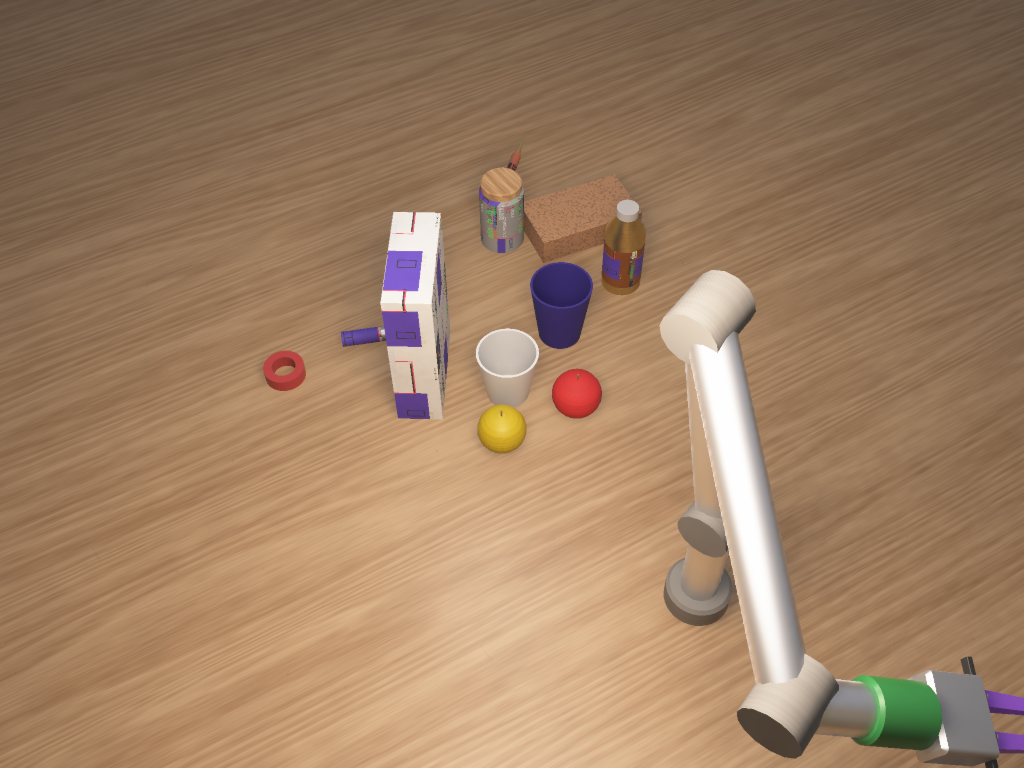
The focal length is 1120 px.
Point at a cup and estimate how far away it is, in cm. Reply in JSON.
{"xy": [507, 361], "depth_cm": 149.9}
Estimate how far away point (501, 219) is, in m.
1.597
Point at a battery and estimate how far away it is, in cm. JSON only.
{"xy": [363, 336], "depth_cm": 154.0}
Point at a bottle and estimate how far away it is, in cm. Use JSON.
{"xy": [623, 250], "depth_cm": 153.5}
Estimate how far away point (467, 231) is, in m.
1.688
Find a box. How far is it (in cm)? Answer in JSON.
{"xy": [416, 314], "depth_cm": 131.0}
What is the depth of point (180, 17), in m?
2.025
